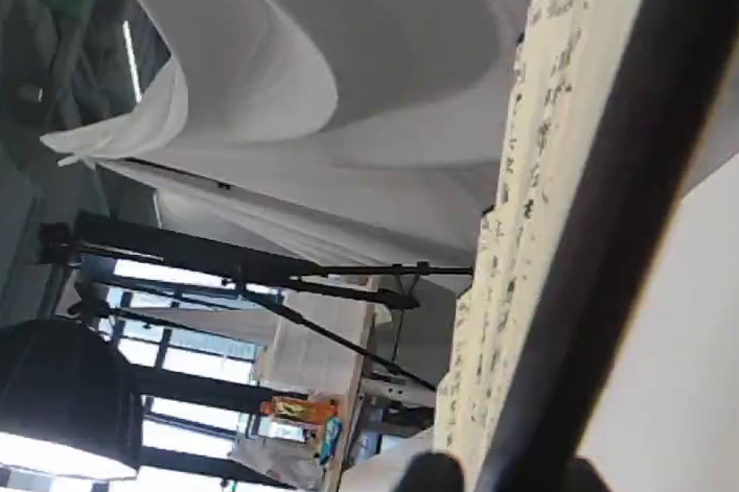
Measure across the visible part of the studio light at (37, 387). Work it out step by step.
Physical span: about 55.4 cm
Edge pixels: (20, 469), (52, 317)
Apparent span = sqrt((52 - 20)^2 + (469 - 317)^2) = 155 px
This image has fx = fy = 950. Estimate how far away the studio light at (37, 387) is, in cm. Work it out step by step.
Distance from the camera = focal length * physical span / apparent span = 950 * 55.4 / 155 = 339.5 cm
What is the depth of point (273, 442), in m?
2.869
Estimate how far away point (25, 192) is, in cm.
568.6
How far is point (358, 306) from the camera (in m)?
2.641
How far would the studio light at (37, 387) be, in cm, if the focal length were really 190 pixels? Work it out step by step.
Distance from the camera = focal length * physical span / apparent span = 190 * 55.4 / 155 = 67.9 cm
